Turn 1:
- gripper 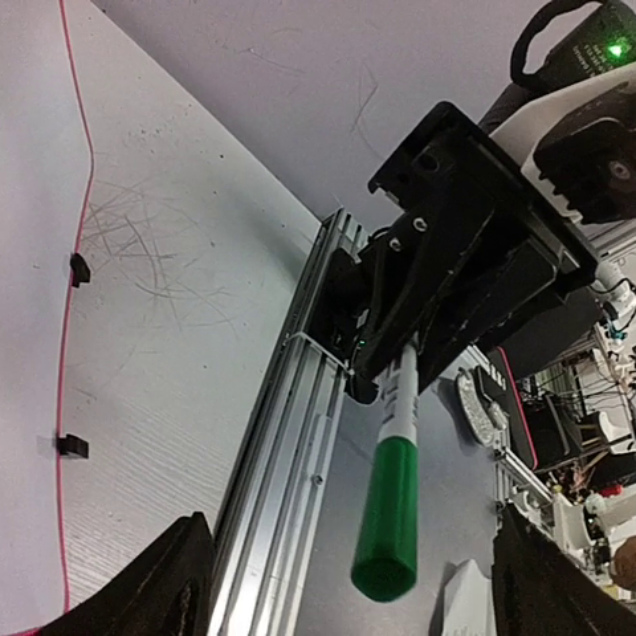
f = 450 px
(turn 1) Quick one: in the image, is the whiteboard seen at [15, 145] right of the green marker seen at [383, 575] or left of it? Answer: Left
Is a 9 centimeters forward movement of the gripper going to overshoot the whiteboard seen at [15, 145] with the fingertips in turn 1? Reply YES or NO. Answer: NO
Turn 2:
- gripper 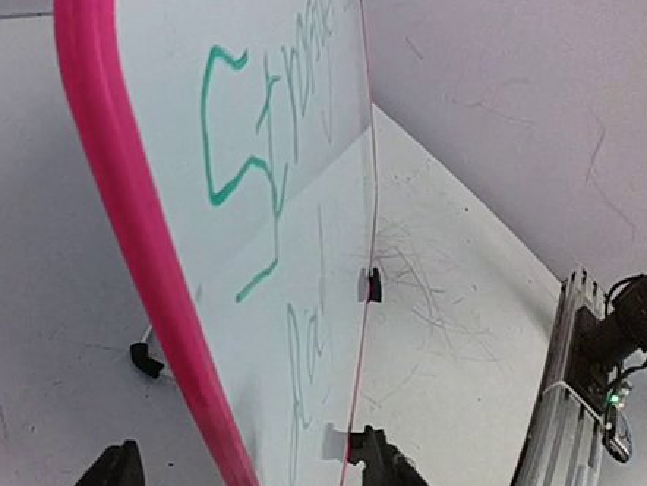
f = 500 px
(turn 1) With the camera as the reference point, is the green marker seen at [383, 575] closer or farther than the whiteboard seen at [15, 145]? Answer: Closer
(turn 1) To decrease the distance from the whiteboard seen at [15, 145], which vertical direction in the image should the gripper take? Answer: Up
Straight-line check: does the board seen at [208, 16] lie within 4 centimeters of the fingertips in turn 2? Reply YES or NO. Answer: NO
